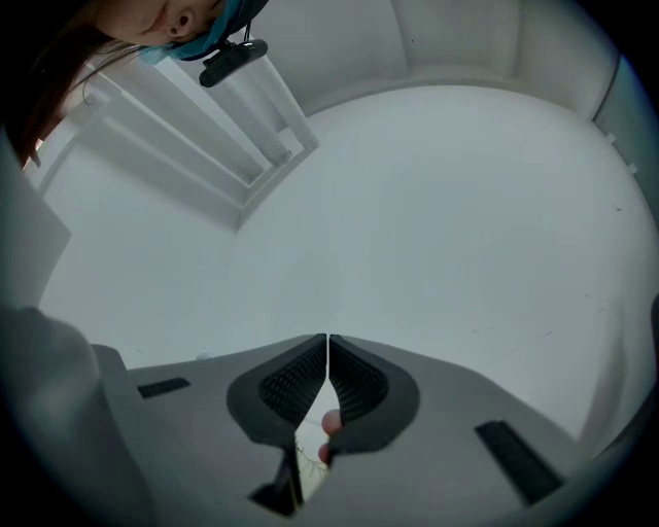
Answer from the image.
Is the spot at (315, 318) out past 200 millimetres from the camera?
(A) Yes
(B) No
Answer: (A) Yes
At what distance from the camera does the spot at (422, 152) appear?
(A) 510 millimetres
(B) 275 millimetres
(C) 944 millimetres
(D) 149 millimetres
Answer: (A) 510 millimetres
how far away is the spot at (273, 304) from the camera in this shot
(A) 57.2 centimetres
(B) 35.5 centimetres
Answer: (A) 57.2 centimetres
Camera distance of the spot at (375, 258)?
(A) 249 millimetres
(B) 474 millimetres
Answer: (B) 474 millimetres
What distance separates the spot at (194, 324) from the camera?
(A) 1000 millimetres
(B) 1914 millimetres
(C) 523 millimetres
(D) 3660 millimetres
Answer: (C) 523 millimetres
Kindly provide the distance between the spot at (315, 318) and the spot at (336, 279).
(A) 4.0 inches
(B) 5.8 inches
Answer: (B) 5.8 inches
